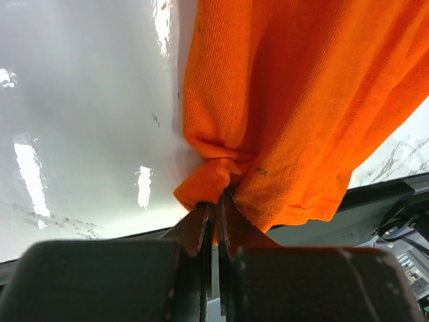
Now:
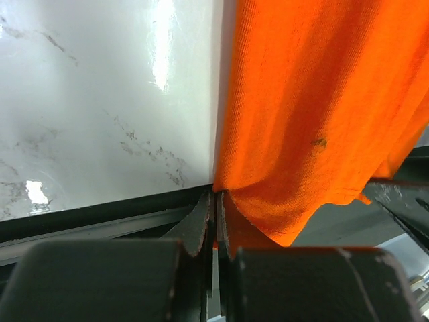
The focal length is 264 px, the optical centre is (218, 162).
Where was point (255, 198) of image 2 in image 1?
hidden
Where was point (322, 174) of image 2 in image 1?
hidden
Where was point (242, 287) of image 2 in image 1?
on the gripper
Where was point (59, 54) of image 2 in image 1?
out of view
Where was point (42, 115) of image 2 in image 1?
out of view
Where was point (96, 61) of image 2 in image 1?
out of view
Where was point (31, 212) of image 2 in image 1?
out of view
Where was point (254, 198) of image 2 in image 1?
hidden
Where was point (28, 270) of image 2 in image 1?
on the gripper
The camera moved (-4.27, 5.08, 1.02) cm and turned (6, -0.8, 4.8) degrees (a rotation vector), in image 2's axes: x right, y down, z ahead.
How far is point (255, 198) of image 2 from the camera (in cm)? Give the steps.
Same point in image 1: hidden, so can't triangulate
Depth ≈ 15.0 cm
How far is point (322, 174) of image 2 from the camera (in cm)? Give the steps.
Same point in image 1: hidden, so can't triangulate
Depth ≈ 14.7 cm
